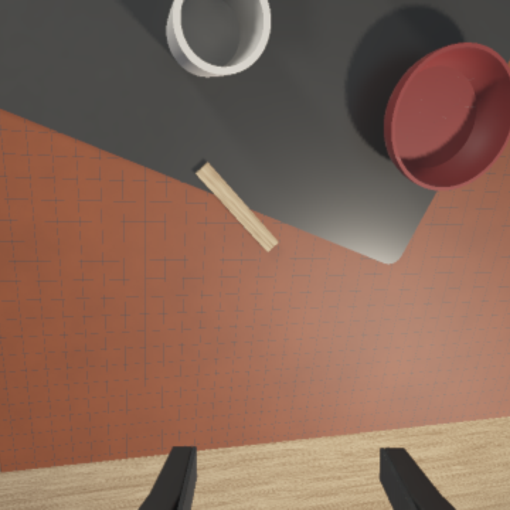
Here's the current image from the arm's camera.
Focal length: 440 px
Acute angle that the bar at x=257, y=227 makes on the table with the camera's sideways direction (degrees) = 50
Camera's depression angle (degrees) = 65
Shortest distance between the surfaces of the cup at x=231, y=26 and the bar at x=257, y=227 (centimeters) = 6.8
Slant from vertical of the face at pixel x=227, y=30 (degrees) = 90
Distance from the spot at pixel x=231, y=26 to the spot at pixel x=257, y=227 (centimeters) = 16.8
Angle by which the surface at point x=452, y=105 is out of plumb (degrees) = 90
